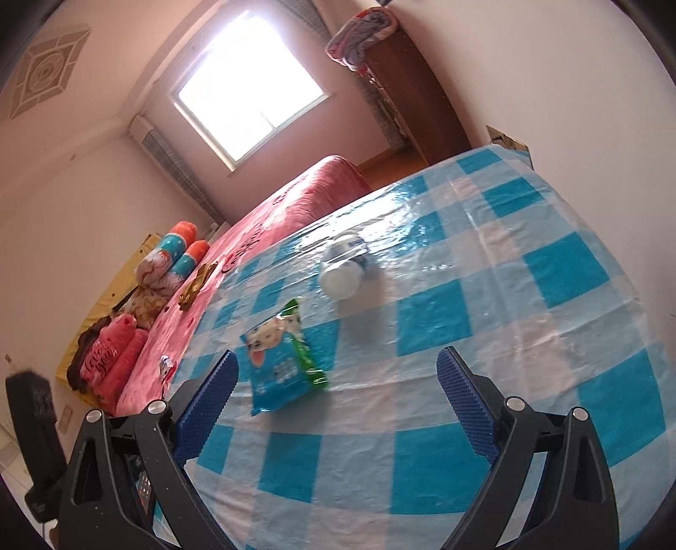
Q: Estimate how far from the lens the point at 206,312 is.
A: The depth is 481mm.
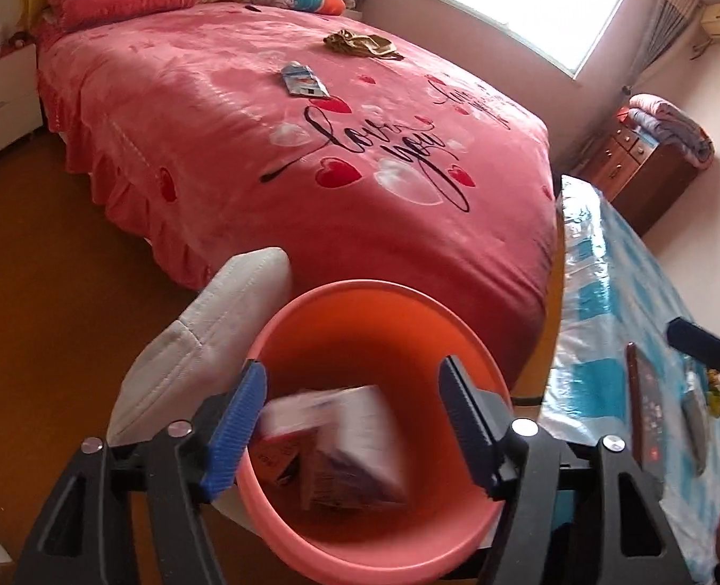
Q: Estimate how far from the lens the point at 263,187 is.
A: The depth is 366mm.
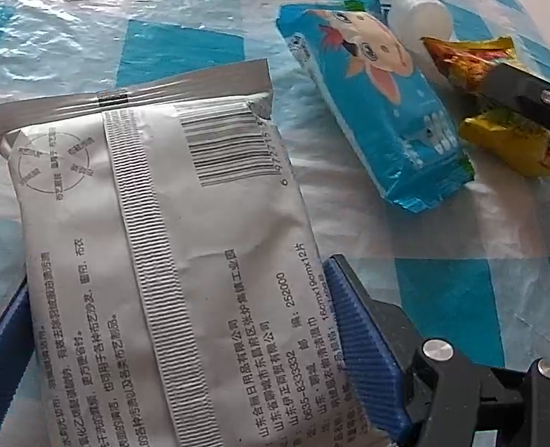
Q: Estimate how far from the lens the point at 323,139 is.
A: The depth is 179mm.
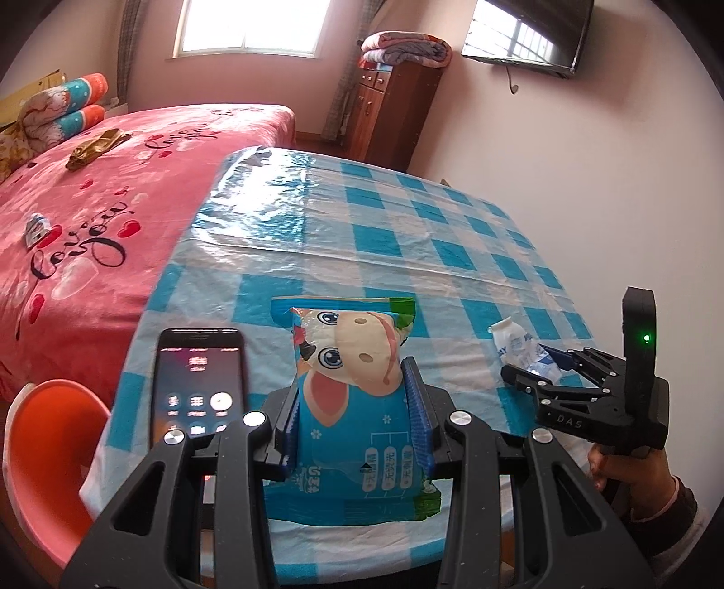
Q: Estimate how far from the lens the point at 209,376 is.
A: The depth is 155mm.
